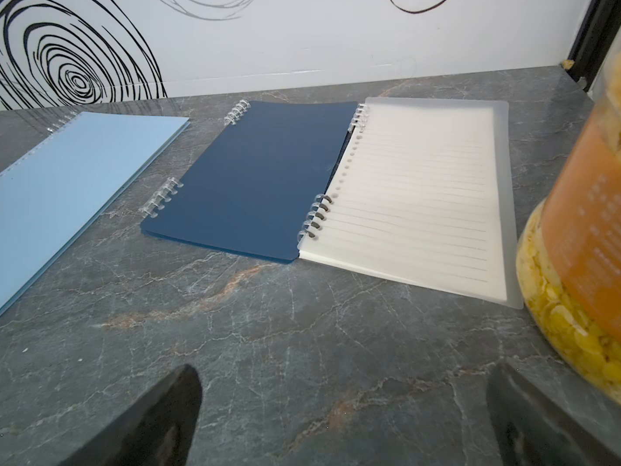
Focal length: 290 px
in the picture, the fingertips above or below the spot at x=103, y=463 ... above
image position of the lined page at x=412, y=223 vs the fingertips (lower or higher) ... higher
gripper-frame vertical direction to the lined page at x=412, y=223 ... down
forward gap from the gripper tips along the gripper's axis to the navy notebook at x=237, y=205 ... 177 mm
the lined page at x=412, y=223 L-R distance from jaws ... right 52 mm
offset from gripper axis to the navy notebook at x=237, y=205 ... left 99 mm, down 27 mm
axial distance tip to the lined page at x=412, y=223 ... 139 mm
